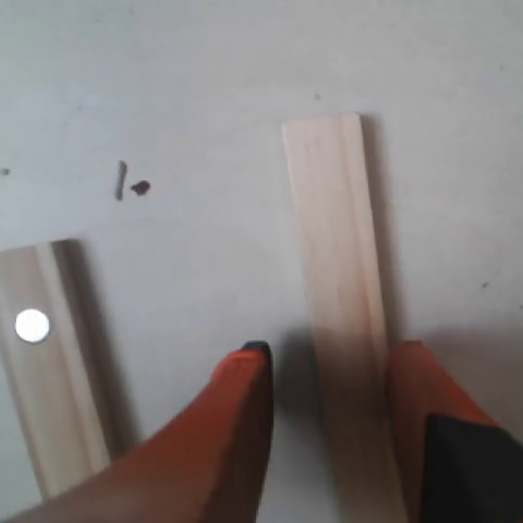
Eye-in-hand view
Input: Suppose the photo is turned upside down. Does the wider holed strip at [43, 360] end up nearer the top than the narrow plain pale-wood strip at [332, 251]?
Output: yes
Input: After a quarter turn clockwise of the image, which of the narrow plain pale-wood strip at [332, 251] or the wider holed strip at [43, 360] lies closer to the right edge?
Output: the narrow plain pale-wood strip
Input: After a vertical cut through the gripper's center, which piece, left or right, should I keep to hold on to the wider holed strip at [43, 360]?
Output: left
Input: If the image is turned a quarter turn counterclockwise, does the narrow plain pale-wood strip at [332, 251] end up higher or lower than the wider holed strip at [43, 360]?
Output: higher
